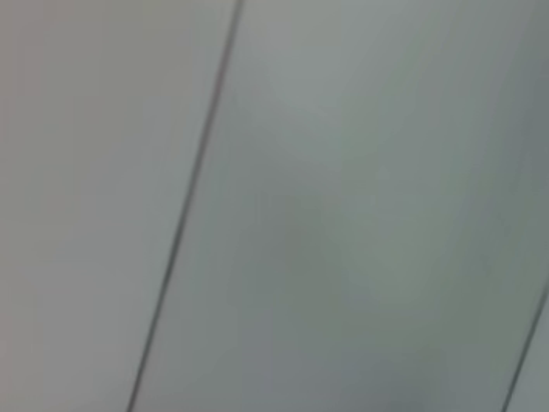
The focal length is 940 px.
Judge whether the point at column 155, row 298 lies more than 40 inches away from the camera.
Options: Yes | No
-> No
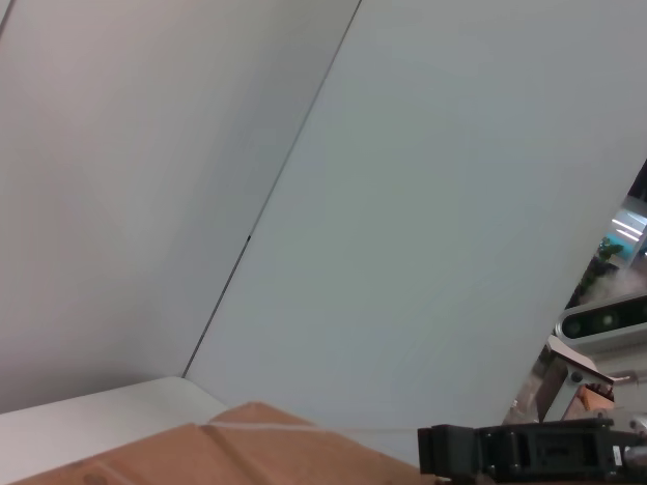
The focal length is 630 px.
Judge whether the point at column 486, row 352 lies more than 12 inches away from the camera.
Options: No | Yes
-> Yes
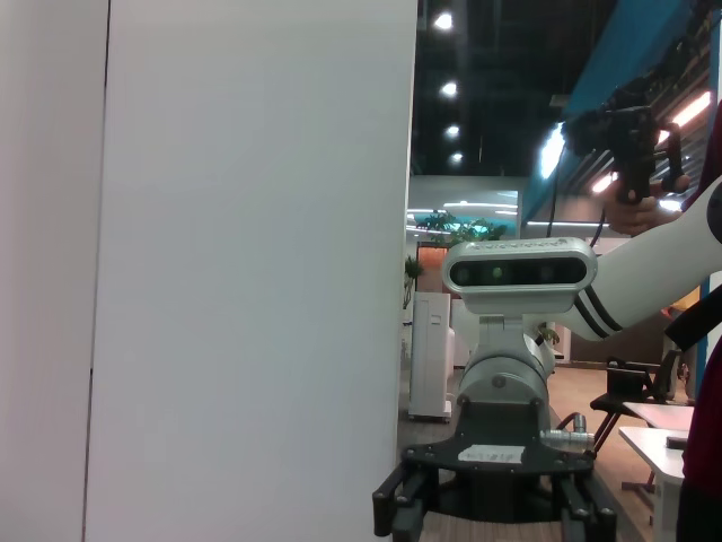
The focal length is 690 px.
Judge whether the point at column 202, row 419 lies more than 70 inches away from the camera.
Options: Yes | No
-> No
